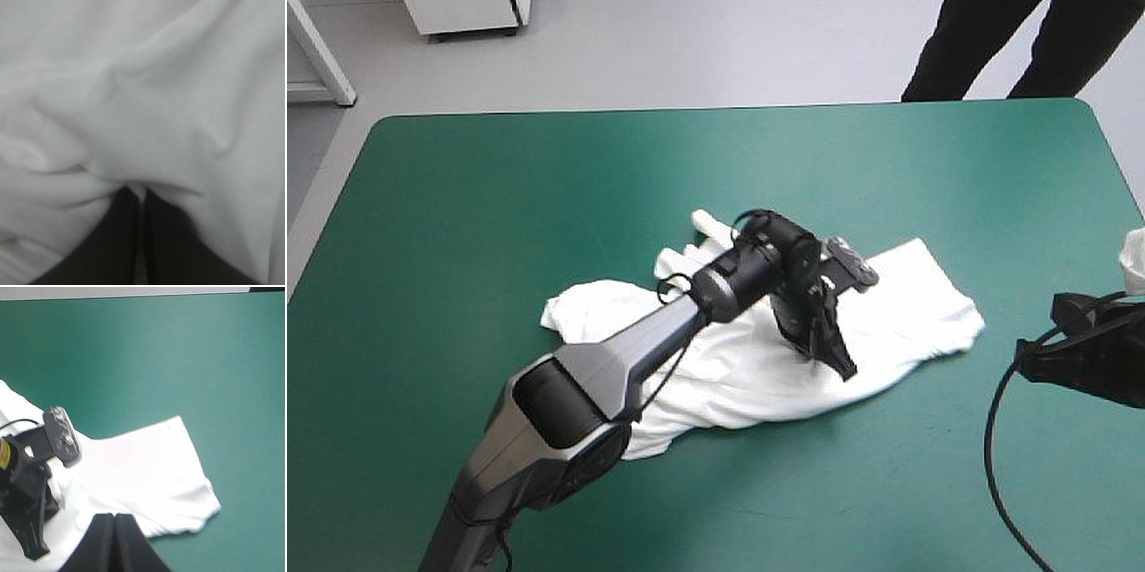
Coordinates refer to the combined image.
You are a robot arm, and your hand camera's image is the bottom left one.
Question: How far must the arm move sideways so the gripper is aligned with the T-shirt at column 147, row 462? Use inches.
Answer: right 2.0 inches

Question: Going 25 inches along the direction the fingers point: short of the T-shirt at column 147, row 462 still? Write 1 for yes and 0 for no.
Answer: 0

